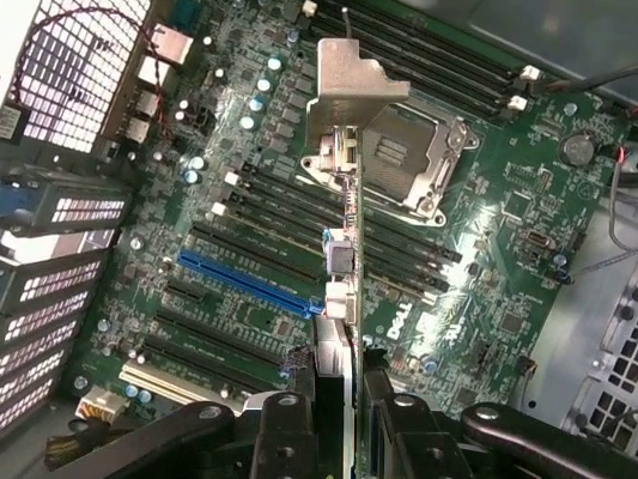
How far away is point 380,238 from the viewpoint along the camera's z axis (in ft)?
1.014

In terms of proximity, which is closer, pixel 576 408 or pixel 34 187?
pixel 34 187

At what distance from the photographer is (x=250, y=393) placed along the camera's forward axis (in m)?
0.312

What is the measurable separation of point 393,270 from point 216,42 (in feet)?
0.613

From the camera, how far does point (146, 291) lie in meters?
0.308

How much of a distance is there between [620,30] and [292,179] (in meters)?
0.197

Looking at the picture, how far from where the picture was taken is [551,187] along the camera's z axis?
0.315 meters

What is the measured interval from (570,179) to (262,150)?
205 mm

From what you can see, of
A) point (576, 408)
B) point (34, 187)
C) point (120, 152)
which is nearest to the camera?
point (34, 187)

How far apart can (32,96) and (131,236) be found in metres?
0.126

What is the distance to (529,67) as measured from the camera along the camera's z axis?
0.960 feet

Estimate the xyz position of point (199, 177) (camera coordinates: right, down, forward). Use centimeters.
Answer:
(-7.7, -4.0, 30.0)

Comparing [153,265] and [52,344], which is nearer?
[52,344]

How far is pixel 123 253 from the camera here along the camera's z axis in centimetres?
30.6

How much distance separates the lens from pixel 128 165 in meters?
0.297

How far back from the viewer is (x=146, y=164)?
30.2cm

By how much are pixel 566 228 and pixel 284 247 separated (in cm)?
18.9

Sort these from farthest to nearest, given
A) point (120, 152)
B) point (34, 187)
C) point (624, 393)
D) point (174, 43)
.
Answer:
1. point (624, 393)
2. point (120, 152)
3. point (174, 43)
4. point (34, 187)

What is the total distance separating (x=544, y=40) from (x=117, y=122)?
26.0cm

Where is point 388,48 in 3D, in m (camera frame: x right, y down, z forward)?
(0.045, -0.124, 0.302)

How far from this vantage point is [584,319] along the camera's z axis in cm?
33.7

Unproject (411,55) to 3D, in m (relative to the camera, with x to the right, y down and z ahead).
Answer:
(0.060, -0.119, 0.304)

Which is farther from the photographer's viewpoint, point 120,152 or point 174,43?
point 120,152
